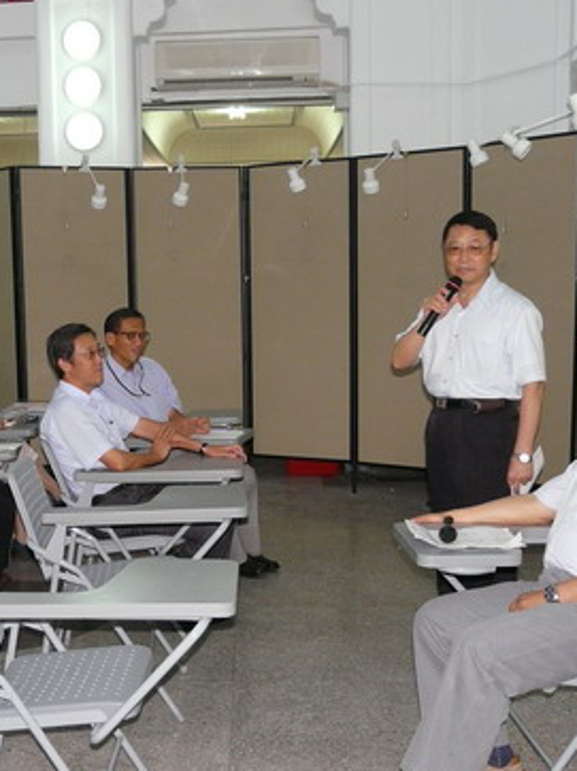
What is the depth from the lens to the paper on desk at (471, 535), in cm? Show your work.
Edges: (408, 532), (524, 542)
Real size across the line of sight ≈ 30.3 cm
Size in the image = √((524 - 408)² + (542 - 532)²) = 116 px
Focal length ≈ 1060 px
Distance = focal length × real size / size in the image = 1060 × 30.3 / 116 = 276.9 cm
